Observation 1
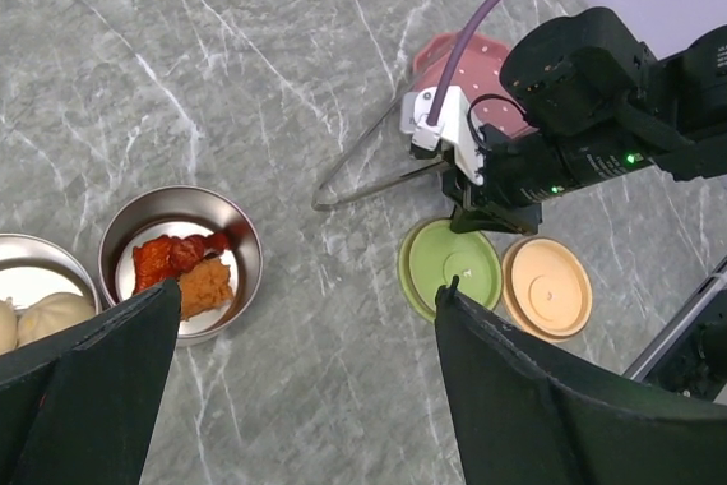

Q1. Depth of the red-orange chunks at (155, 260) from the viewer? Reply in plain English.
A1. Roughly 38.3 centimeters from the viewpoint.

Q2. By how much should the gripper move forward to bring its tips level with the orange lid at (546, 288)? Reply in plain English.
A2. Close to 21.5 centimeters.

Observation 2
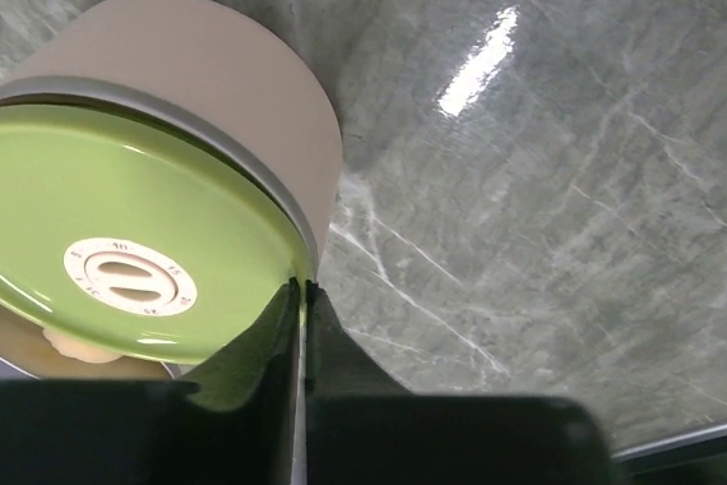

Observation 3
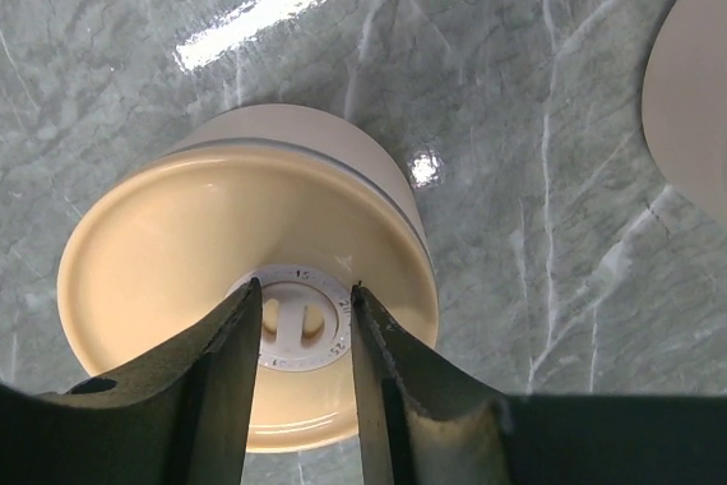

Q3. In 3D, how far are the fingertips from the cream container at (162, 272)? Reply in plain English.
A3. 4.2 centimeters in a straight line.

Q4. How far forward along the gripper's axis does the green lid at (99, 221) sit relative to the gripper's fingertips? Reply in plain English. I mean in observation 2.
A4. That'd be 0.7 centimeters.

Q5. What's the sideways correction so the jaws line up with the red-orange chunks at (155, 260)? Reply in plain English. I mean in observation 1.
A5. 12.7 centimeters left.

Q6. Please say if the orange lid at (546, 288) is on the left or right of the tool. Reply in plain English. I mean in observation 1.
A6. I'm going with right.

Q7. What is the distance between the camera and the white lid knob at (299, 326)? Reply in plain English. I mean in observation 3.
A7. It's roughly 15.6 centimeters from the lens.

